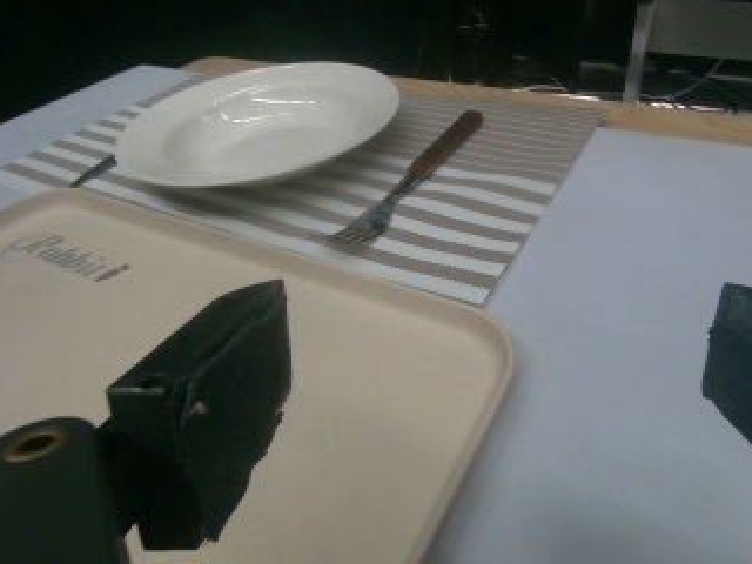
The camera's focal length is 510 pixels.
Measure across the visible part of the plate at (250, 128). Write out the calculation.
Physical size ~ 20.5 cm
Opposite edges: (116, 155), (397, 99)
Apparent size = sqrt((397 - 116)**2 + (155 - 99)**2) = 287 px
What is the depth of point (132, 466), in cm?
6.3
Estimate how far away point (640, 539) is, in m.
0.176
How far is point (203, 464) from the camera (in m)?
0.065
